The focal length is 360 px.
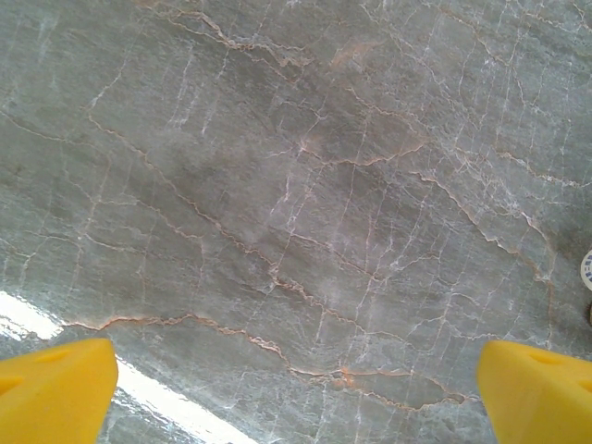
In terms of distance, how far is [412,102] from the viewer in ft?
0.55

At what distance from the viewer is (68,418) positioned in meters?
0.08

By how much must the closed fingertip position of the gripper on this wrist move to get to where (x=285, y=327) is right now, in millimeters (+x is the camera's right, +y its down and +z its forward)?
(-4, 11, 64)

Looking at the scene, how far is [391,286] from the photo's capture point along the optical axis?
17.0 cm

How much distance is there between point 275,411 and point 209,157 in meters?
0.11

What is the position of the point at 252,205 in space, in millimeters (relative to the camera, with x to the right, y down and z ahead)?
(-16, -7, 150)

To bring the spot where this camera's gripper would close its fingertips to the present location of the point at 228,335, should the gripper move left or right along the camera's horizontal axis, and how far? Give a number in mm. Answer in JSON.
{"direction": "left", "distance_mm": 27}

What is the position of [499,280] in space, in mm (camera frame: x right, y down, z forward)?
(108, 30, 188)

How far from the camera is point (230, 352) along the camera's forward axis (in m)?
0.15

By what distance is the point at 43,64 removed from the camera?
0.13 meters

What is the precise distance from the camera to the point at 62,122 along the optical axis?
129mm

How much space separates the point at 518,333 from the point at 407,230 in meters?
0.09

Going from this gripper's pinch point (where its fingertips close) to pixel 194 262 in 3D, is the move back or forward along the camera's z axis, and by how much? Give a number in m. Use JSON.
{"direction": "forward", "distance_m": 0.051}

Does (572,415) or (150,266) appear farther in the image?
(150,266)

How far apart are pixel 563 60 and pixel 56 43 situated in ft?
0.77

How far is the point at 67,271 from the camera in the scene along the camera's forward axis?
13.3 cm

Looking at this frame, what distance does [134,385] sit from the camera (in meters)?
0.14

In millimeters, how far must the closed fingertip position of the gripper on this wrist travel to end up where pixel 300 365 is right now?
73

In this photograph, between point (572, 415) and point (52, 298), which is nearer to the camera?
point (572, 415)

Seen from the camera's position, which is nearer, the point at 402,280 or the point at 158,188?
the point at 158,188

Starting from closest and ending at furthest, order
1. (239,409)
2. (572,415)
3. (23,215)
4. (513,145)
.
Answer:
1. (572,415)
2. (23,215)
3. (239,409)
4. (513,145)

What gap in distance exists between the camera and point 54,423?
2.86 inches

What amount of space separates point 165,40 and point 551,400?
0.514 ft

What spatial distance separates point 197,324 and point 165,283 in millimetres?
21

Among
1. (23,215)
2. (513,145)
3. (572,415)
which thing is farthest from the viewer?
(513,145)

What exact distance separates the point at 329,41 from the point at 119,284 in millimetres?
131

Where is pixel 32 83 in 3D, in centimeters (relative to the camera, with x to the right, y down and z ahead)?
(-9.0, -4.9, 12.6)
